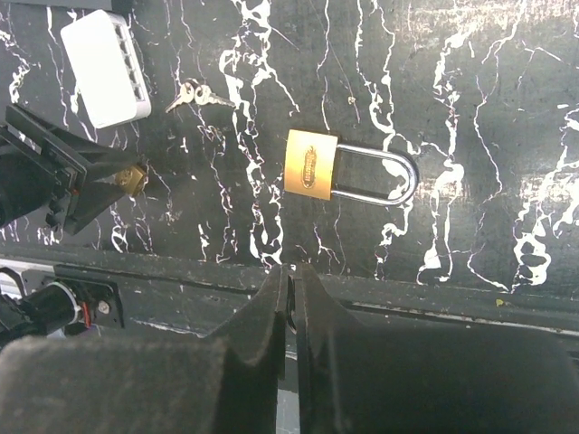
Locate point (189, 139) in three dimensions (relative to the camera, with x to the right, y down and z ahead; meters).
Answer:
(-0.103, -0.080, 0.407)

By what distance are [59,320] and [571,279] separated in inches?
23.21

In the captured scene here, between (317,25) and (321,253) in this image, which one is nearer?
(317,25)

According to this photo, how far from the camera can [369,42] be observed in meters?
0.307

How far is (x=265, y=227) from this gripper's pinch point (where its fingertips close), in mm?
252

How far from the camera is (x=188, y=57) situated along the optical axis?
14.91 inches

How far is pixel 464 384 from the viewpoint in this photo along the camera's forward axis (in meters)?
0.031

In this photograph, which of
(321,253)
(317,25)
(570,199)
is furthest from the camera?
(321,253)

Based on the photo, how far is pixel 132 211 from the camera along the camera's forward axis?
474 mm

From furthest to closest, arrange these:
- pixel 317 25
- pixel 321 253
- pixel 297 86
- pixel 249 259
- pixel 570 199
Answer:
pixel 249 259 > pixel 321 253 > pixel 297 86 > pixel 317 25 > pixel 570 199

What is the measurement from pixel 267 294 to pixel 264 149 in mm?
279

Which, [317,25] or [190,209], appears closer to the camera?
[317,25]

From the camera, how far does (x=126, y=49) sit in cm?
39.1

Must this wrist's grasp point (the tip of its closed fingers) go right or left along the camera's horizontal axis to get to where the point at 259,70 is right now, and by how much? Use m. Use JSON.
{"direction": "left", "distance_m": 0.023}

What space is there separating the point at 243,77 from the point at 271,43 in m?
0.040

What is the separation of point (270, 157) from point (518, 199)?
21.3 centimetres

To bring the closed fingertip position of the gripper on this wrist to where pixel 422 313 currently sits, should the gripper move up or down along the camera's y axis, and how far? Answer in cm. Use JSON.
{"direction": "down", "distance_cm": 7.0}

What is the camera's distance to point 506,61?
273mm

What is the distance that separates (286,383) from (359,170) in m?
0.265

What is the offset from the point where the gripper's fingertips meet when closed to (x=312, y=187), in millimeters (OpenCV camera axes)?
(25, -45, 199)

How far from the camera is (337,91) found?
0.329 metres

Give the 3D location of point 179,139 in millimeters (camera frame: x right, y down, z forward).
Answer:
(-114, -81, 412)

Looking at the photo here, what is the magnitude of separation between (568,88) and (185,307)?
1.449 feet

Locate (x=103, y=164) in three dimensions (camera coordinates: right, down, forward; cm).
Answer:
(-18.3, -5.2, 38.9)

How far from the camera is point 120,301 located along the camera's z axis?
540 mm

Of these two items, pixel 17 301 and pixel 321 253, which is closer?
pixel 321 253

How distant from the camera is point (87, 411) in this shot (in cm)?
3.0
